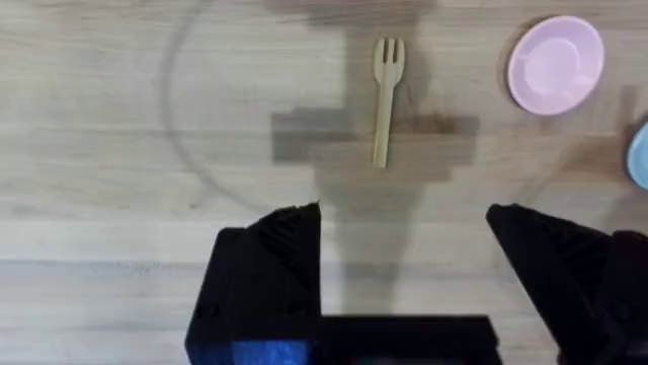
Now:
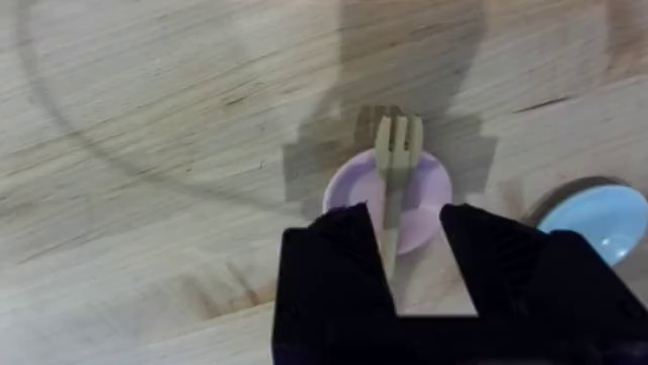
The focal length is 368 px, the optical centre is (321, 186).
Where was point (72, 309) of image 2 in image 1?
[283, 83]
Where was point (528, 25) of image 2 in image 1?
out of view
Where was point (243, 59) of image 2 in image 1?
out of view
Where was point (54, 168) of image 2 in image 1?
out of view
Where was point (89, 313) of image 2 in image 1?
[292, 93]
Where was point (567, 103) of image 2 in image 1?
out of view
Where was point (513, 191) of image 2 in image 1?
[632, 97]
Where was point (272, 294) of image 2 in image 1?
[431, 127]
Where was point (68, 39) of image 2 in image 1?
out of view
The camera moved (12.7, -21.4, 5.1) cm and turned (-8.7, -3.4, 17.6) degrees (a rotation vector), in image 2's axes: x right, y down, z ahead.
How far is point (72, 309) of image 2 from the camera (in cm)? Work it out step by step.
Same point in image 1: (283, 83)
Lens distortion: small
With the camera's turn undone = (283, 83) rotated by (8.7, 3.4, -17.6) degrees = (264, 36)
Shift in y = 36 - 309 = -273 px
Pixels from centre = 36 - 186 = -150 px
Depth = (focal length * move down - pixels from centre * move ahead) / shift = (368 * (-21.4) - (-150) * 5.1) / (-273) = (-7875.2 - (-765)) / (-273) = -7110.2 / (-273) = 26.0 cm
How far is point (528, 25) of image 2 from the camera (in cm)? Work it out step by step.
Same point in image 1: out of view, so can't triangulate
Depth by eye ≈ 19.0 cm
